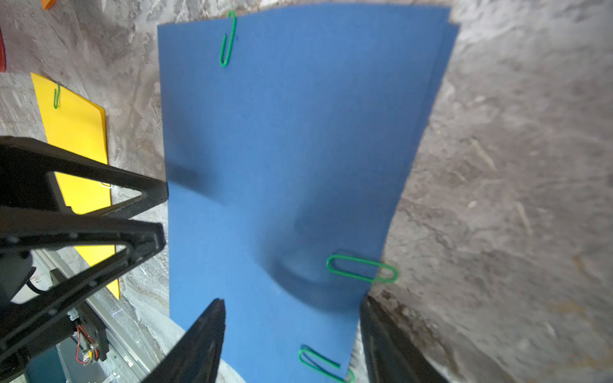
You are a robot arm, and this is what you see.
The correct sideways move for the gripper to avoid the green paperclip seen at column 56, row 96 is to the right.
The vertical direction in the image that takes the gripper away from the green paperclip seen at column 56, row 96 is down.
